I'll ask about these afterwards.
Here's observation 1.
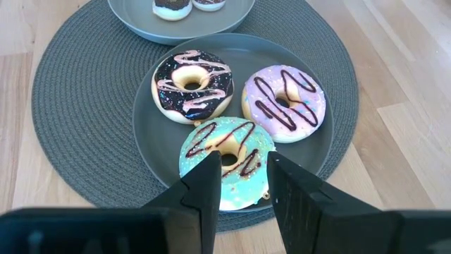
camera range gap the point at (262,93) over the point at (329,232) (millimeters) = 165
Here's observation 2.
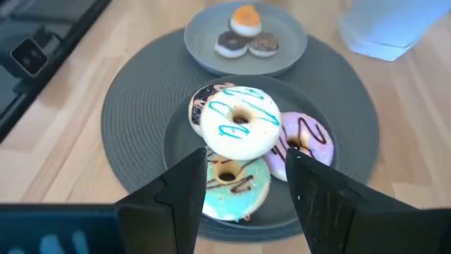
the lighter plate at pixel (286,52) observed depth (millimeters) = 368
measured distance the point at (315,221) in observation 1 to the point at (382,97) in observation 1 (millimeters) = 272
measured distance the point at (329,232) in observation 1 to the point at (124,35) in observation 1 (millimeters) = 311
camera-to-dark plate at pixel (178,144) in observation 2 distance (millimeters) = 268
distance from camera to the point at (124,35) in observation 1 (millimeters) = 286
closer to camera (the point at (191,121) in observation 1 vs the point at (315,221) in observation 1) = point at (315,221) in observation 1
